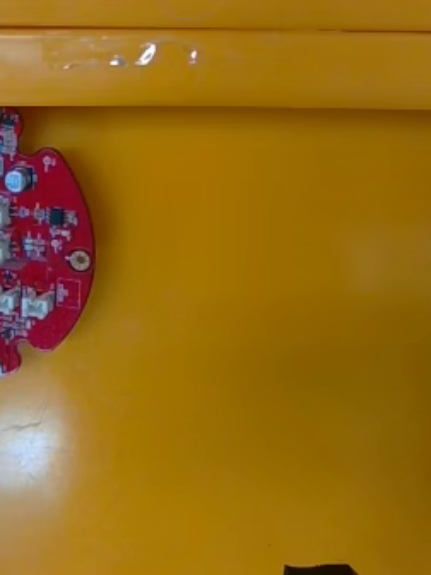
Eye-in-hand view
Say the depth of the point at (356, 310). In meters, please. 0.236 m
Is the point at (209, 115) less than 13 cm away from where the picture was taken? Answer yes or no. no
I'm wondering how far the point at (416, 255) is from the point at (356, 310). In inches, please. 1.0 in
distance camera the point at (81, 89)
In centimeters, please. 13.3 cm
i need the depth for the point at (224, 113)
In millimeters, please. 203 mm
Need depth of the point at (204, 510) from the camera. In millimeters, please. 266 mm
